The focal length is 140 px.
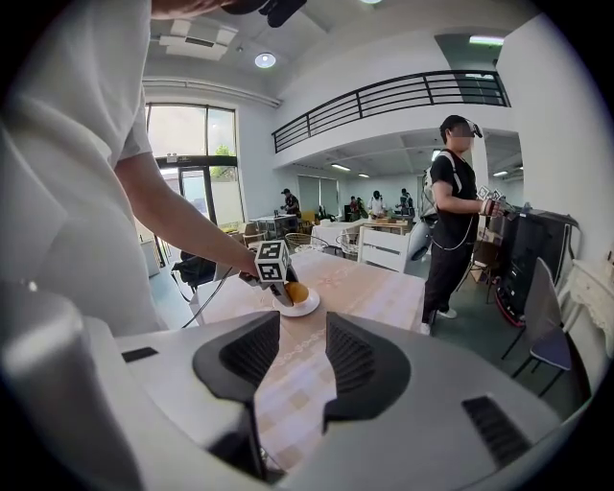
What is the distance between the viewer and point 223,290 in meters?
0.549

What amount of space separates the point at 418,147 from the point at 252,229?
473.9 cm

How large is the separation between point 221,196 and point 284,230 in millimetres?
2253

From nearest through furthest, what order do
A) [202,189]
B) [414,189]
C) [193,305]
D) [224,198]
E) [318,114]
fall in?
[193,305] → [318,114] → [202,189] → [224,198] → [414,189]

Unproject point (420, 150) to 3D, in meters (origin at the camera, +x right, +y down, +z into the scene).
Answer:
(2.994, -2.450, 2.843)

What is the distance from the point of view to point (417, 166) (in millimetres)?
4220

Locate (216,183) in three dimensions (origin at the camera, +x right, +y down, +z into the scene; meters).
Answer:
(-2.649, -1.752, 3.697)

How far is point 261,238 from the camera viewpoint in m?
3.795

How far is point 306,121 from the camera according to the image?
133.73 inches

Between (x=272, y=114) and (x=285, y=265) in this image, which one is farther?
(x=272, y=114)

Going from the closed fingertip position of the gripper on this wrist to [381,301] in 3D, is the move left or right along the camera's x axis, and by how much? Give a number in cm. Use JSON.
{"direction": "right", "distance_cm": 24.9}

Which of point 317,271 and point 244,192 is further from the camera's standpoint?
point 244,192

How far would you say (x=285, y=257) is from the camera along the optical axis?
14.06 inches

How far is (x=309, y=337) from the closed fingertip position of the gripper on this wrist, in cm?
28.8

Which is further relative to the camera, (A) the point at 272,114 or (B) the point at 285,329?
(A) the point at 272,114

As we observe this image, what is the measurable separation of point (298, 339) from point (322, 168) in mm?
6430

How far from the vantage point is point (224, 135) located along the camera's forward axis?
3.506 meters

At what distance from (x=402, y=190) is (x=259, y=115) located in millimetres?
5740

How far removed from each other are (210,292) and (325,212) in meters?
6.465

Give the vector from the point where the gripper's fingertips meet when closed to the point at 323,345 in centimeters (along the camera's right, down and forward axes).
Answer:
(4.7, 18.8, 19.3)

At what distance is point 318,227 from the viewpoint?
2.276 m

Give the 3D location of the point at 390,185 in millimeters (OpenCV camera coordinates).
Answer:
(3621, -2482, 5503)

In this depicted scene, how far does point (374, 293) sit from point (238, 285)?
54.5cm

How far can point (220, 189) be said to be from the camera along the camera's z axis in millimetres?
3809

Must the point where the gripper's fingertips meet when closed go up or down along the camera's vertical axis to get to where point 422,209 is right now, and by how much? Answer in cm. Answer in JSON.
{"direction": "up", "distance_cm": 30.1}

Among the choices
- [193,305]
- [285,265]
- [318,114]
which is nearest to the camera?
[285,265]

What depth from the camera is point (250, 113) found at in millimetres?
3622
